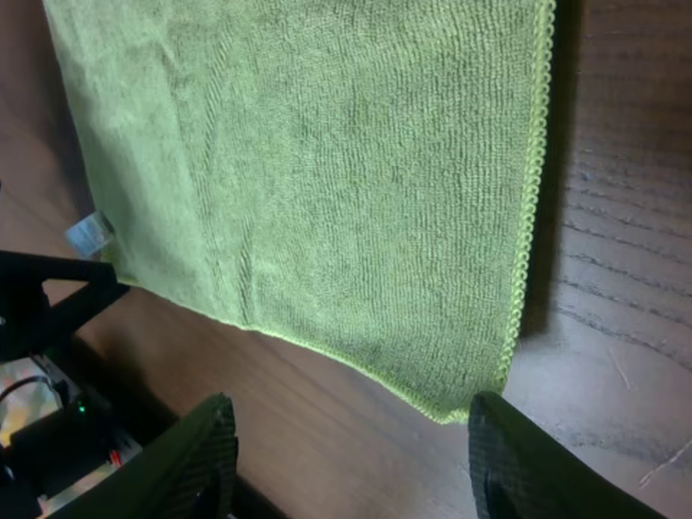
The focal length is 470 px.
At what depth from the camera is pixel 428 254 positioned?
16.6 cm

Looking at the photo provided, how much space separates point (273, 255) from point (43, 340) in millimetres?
162

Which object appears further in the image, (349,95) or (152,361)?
(152,361)

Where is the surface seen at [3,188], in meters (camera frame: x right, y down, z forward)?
(-0.339, -0.071, 0.458)

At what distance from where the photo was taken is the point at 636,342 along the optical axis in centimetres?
13.4

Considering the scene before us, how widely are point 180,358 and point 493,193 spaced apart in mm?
261

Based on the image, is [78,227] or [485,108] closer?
[485,108]

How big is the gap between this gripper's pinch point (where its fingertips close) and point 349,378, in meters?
0.127

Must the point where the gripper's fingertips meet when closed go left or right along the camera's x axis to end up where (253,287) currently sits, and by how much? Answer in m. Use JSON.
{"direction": "left", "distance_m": 0.048}

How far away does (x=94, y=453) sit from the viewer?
15.19 inches

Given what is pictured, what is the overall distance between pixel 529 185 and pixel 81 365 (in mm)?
457

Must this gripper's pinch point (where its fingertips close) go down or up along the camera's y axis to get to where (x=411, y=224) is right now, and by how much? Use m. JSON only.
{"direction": "up", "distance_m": 0.047}

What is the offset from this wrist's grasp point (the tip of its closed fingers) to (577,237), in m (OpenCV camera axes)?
(0.067, -0.041, 0.040)

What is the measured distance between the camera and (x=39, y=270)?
10.83 inches

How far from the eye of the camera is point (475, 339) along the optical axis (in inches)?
6.39

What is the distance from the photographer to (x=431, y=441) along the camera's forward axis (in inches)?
7.86

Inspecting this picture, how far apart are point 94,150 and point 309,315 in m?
0.195

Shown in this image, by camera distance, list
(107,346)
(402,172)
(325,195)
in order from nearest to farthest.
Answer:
1. (402,172)
2. (325,195)
3. (107,346)

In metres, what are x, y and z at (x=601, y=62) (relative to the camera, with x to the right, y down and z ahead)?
(0.065, -0.050, 0.117)

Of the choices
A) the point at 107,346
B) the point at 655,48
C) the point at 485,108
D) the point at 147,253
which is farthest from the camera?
the point at 107,346

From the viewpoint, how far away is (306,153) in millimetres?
187

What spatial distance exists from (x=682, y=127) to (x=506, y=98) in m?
0.043

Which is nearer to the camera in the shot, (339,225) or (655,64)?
(655,64)

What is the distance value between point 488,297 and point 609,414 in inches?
2.03

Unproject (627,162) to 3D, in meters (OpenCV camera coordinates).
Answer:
(0.074, -0.025, 0.121)

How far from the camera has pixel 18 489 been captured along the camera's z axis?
34.1cm

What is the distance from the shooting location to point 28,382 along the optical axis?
0.482 m
